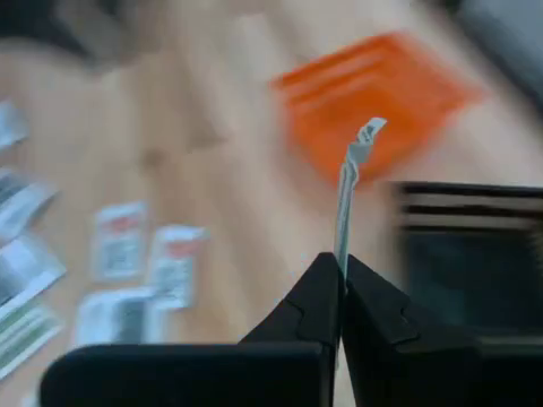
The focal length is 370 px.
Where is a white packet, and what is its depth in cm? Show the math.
Pixel: (118, 244)
Opposite edges: (94, 239), (144, 243)
Size in pixels = √((144 − 94)² + (243 − 239)²) = 50 px
Physical size ≈ 3.8 cm
Depth = focal length × physical size ÷ size in pixels = 370 × 3.8 ÷ 50 = 28.1 cm
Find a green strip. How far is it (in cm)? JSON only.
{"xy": [25, 343], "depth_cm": 24.2}
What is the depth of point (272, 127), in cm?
36.1
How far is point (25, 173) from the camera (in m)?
0.309
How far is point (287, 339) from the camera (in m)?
0.059
